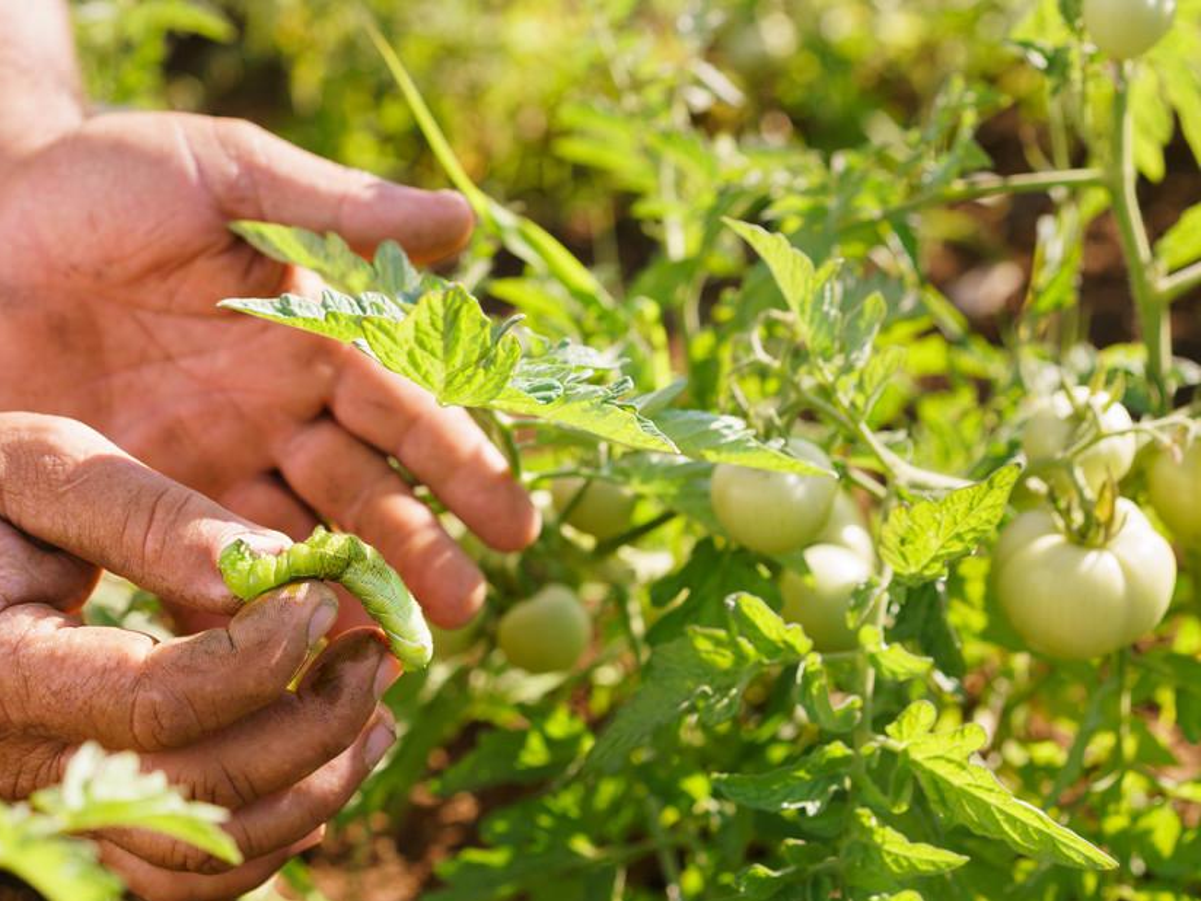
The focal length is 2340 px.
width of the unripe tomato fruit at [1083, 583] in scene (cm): 5.5
